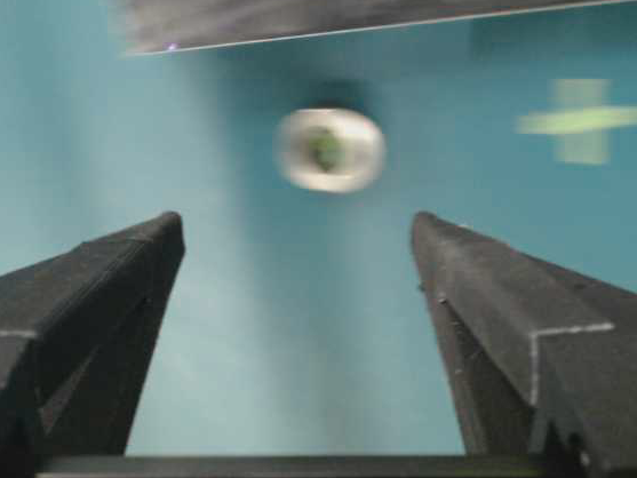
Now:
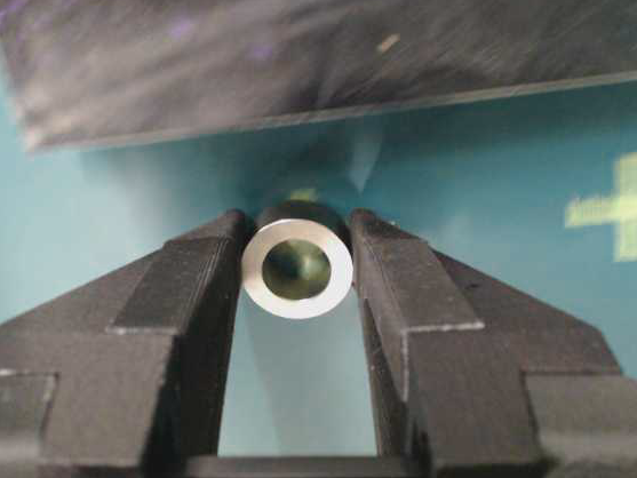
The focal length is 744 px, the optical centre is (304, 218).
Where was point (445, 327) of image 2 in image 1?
on the gripper
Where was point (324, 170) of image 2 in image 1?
[348, 85]
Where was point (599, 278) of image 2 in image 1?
[561, 179]
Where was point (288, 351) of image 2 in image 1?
[314, 235]
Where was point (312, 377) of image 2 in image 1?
[332, 258]
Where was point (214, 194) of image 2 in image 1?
[262, 103]
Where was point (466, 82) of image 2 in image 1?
[456, 7]
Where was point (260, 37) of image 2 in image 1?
out of view
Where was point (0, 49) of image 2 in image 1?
out of view
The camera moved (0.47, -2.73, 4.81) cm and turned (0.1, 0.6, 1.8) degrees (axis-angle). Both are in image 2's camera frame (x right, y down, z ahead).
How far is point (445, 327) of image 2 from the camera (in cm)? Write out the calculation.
Same point in image 1: it moves with the camera, so can't triangulate
Depth ≈ 9.2 cm
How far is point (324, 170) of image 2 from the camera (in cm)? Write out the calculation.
Same point in image 1: (348, 85)
Lens distortion: small
Without the rotation = (348, 85) rotated by (-0.1, -0.6, -1.8) degrees = (336, 85)
Disparity in y = 85 - 170 = -85 px
Pixels from centre = 85 - 218 = -133 px
Depth = (focal length · move down - pixels from centre · move ahead) / disparity = (744 · (-2.73) - (-133) · 4.81) / (-85) = (-2031.12 - (-639.73)) / (-85) = -1391.39 / (-85) = 16.4 cm
